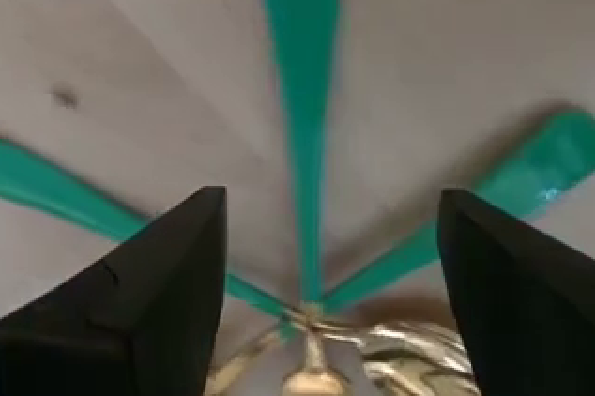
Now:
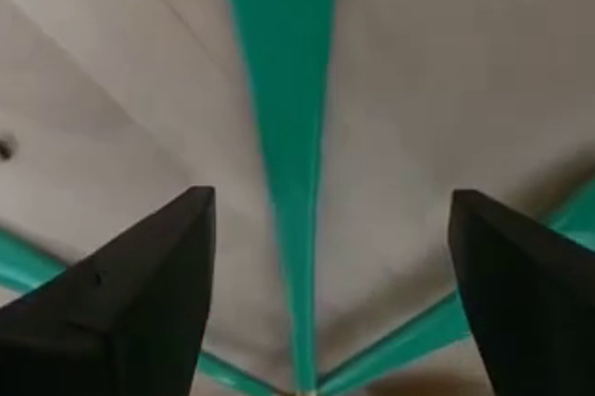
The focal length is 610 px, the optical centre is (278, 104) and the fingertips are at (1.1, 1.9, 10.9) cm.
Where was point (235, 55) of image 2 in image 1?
[262, 20]
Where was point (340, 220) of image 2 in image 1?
[344, 161]
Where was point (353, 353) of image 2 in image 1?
[351, 274]
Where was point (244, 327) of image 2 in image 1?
[263, 254]
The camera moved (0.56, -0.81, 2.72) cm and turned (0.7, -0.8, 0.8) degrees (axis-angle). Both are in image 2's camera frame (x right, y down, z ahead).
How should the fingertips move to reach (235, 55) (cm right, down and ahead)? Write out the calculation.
In image 1: (262, 20)
Lens distortion: small
With the camera's turn undone = (262, 20) rotated by (-0.7, 0.8, -0.8) degrees = (269, 28)
Parallax in x = 269 - 235 = 34 px
Pixels from centre = 269 - 278 = -9 px
Depth = (focal length · move right - pixels from centre · move ahead) / parallax = (610 · 0.56 - (-9) · 2.72) / 34 = (341.6 - (-24.48)) / 34 = 366.08 / 34 = 10.8 cm
Right of the camera = (x - centre x) · depth / focal length = (235 - 278) · 10.8 / 610 = -0.8 cm
Down from the camera = (y - centre y) · depth / focal length = (55 - 104) · 10.8 / 610 = -0.9 cm
From the fingertips = (right, down, depth) - fingertips = (-0.8, -0.9, 10.8) - (1.1, 1.9, 10.9) = (-1.9, -2.8, -0.1) cm
Between the fingers? no
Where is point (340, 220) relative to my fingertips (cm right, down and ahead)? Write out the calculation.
In image 1: (344, 161)
Lens distortion: small
With the camera's turn undone = (344, 161) rotated by (-0.7, 0.8, -0.8) degrees = (354, 168)
Parallax in y = 168 - 220 = -52 px
Pixels from centre = 168 - 104 = 64 px
Depth = (focal length · move down - pixels from centre · move ahead) / parallax = (610 · (-0.81) - 64 · 2.72) / (-52) = (-494.1 - 174.08) / (-52) = -668.18 / (-52) = 12.8 cm
Right of the camera = (x - centre x) · depth / focal length = (340 - 278) · 12.8 / 610 = 1.3 cm
Down from the camera = (y - centre y) · depth / focal length = (220 - 104) · 12.8 / 610 = 2.4 cm
From the fingertips = (right, down, depth) - fingertips = (1.3, 2.4, 12.8) - (1.1, 1.9, 10.9) = (0.2, 0.5, 1.9) cm
Between the fingers? no
